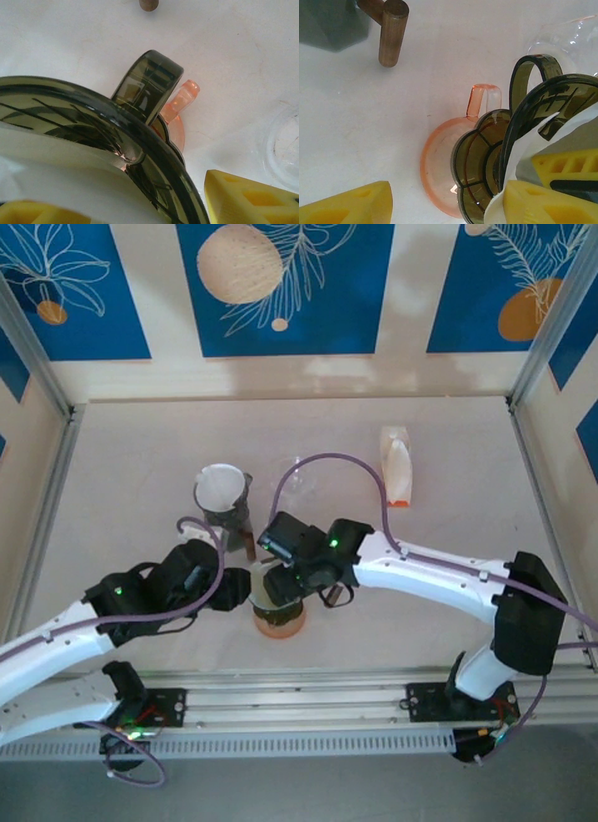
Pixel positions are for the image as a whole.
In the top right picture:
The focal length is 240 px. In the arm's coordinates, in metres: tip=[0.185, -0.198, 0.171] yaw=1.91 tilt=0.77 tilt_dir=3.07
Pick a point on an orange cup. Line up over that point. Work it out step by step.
Orange cup: pixel (438, 168)
Where the gripper would land: (391, 176)
Offset right in the picture ≈ 0.048 m
Offset up in the picture ≈ 0.007 m
Picture right, in the arm's axes = (cos(yaw), sin(yaw)) = (cos(1.91), sin(1.91)) = (-0.333, 0.943)
Picture up, in the arm's axes = (-sin(yaw), cos(yaw)) = (-0.943, -0.333)
Move = offset right · picture right + offset up · picture up = 0.048 · (-0.333, 0.943) + 0.007 · (-0.943, -0.333) = (-0.023, 0.043) m
Goal = tip + move = (0.185, -0.198) + (-0.023, 0.043) = (0.162, -0.155) m
Length of the move = √((-0.023)² + 0.043²) = 0.049 m
Lined up already (within 0.02 m)? 0.049 ≥ 0.02, so no
